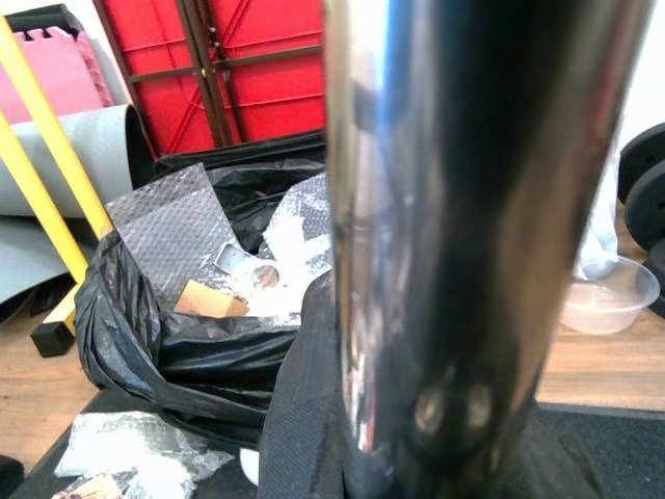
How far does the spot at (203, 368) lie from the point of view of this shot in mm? 464mm.
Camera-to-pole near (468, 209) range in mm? 50mm.
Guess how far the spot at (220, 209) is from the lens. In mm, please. 674mm.
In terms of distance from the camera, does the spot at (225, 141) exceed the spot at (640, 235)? Yes.
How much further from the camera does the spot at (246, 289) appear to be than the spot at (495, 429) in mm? 599mm.
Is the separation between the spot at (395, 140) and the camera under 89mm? Yes.
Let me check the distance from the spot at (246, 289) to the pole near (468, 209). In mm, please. 633mm.
